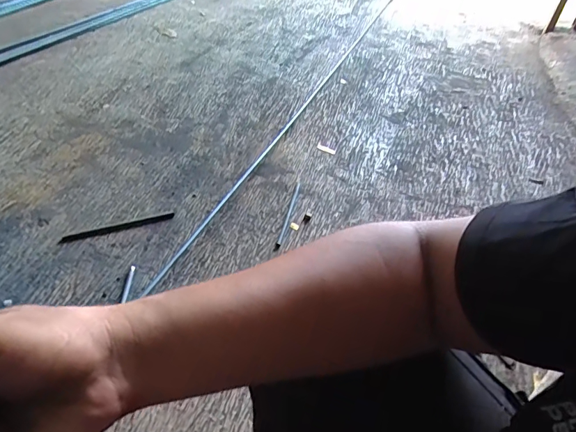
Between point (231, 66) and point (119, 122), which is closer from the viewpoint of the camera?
point (119, 122)

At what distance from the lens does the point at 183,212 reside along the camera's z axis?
1.071 m

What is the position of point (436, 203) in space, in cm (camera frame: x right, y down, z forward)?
(41.0, -3.4, 118.1)

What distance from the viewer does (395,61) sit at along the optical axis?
185.8 cm

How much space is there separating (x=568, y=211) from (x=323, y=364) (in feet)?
0.572

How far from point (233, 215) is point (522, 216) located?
860 millimetres

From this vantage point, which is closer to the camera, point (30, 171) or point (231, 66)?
point (30, 171)

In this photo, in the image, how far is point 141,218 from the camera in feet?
3.435

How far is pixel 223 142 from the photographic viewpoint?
1.308m

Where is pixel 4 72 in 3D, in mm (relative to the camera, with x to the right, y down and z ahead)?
(-1024, -517, 1544)

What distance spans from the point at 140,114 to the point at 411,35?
4.952 ft

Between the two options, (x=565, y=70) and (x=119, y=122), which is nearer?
(x=119, y=122)

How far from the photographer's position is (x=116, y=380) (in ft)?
0.747

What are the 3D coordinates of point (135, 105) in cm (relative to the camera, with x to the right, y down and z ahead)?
(-51.2, -37.1, 143.6)

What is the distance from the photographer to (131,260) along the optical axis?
93.7 centimetres

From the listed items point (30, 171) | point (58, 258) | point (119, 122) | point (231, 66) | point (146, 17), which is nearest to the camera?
point (58, 258)

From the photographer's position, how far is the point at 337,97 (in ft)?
5.241

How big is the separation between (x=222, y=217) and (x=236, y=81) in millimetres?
753

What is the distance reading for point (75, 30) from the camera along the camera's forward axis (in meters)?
1.835

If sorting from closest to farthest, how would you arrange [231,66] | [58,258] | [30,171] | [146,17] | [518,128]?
[58,258] < [30,171] < [518,128] < [231,66] < [146,17]

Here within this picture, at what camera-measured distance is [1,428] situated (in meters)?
0.207

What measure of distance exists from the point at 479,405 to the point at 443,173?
1.018 m

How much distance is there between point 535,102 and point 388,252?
1.778 m
